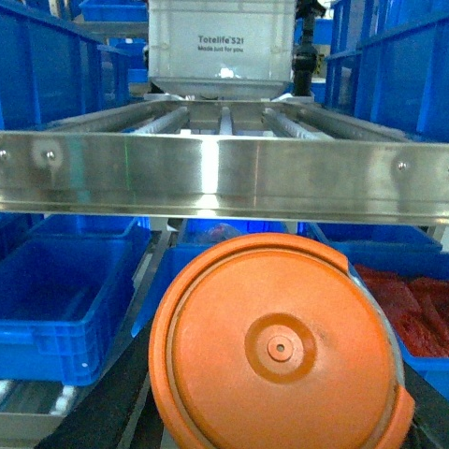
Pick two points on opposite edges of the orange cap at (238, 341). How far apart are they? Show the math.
Actual span ≈ 4.2 cm
Endpoints: (151, 341), (388, 341)
Span in the image = 388 - 151 = 237 px
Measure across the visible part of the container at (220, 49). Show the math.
Actual span ≈ 36.5 cm
Endpoints: (150, 49), (292, 49)
Span in the image = 292 - 150 = 142 px
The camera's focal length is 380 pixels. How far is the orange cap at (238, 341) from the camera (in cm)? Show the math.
Distance = focal length · actual span / span in the image = 380 · 4.2 / 237 = 6.7 cm
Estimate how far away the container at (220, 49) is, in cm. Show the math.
Distance = focal length · actual span / span in the image = 380 · 36.5 / 142 = 97.7 cm
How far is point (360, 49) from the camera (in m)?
0.785
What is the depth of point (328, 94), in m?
1.203
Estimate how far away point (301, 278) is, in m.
0.068
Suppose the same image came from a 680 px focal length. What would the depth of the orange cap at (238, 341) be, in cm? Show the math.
Distance = focal length · actual span / span in the image = 680 · 4.2 / 237 = 12.1 cm
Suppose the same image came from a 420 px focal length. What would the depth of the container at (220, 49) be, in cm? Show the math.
Distance = focal length · actual span / span in the image = 420 · 36.5 / 142 = 108.0 cm
